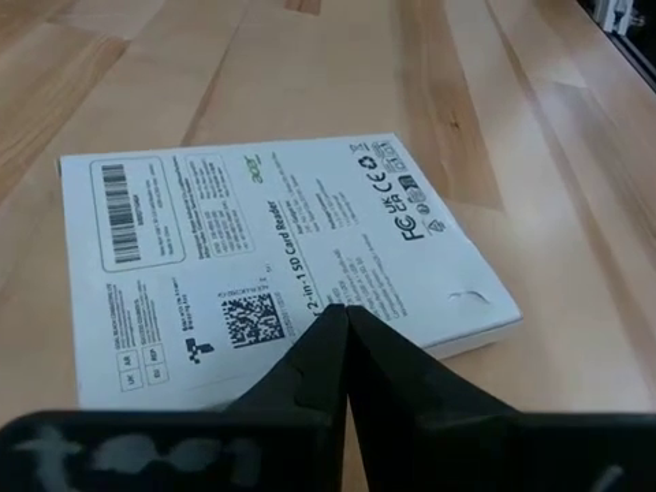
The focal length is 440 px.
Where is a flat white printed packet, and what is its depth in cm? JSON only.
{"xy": [279, 246], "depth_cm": 12.1}
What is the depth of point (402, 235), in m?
0.129
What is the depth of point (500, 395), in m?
0.110
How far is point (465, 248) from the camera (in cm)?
13.0
